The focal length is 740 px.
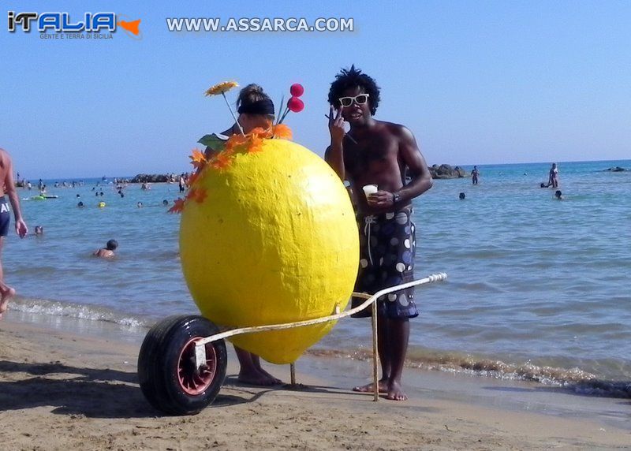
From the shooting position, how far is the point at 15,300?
31.0ft

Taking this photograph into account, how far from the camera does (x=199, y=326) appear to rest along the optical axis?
3.45 meters

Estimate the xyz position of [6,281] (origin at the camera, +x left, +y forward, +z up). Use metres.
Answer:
(4.83, 11.50, -0.87)

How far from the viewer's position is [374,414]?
3.92 metres

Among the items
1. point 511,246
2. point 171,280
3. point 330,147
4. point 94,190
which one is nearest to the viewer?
point 330,147

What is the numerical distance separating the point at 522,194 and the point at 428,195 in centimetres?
697

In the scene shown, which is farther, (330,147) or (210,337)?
(330,147)

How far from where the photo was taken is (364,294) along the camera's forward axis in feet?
14.0

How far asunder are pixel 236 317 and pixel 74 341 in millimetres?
3531

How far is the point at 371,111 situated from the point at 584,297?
14.7 ft

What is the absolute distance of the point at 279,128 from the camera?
3941mm

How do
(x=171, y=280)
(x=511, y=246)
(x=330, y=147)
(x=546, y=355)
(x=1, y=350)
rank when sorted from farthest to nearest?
(x=511, y=246) → (x=171, y=280) → (x=546, y=355) → (x=1, y=350) → (x=330, y=147)

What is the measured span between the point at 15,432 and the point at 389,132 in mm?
2657

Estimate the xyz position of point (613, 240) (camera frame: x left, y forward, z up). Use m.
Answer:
(-5.20, 12.84, -0.27)

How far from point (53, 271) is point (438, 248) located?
661cm

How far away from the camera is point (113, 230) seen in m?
21.2

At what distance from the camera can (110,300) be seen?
9266 mm

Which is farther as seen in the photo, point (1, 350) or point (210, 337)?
point (1, 350)

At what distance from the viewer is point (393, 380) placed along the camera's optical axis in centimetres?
458

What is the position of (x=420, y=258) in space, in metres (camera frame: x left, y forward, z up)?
(-1.75, 12.22, -0.54)

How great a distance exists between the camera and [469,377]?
5711mm

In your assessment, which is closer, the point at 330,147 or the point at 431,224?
the point at 330,147

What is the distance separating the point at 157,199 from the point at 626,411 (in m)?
41.8
